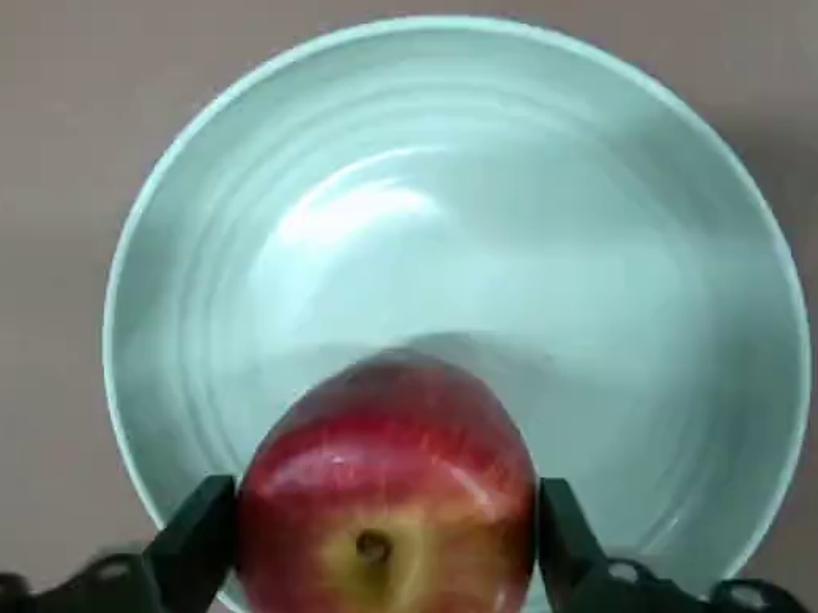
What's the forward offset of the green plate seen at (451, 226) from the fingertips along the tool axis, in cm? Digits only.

4

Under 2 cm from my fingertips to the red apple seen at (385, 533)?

Nope

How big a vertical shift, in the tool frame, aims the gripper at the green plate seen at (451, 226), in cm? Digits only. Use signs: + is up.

7

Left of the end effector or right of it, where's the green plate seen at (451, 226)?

right

